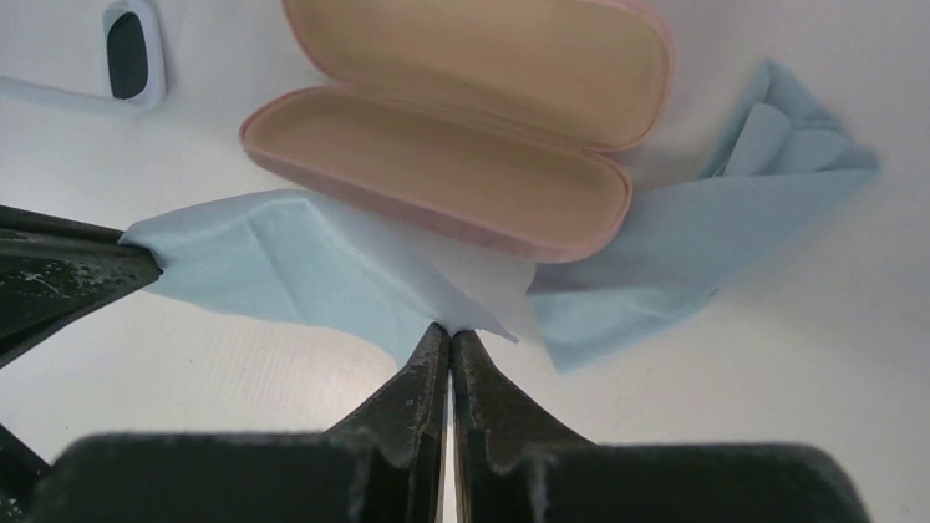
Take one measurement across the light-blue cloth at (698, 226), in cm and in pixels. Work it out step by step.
Physical span ≈ 13.2 cm
Edges: (552, 357), (827, 112)
Span in the image = √((827 − 552)² + (357 − 112)²) = 368 px
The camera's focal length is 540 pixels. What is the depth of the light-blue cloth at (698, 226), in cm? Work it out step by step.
Distance = focal length × physical span / span in the image = 540 × 13.2 / 368 = 19.4 cm
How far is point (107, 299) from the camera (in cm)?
16.9
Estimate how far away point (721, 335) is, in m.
0.201
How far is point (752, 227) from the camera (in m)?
0.181
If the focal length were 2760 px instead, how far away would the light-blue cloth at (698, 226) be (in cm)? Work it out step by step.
Distance = focal length × physical span / span in the image = 2760 × 13.2 / 368 = 99.0 cm
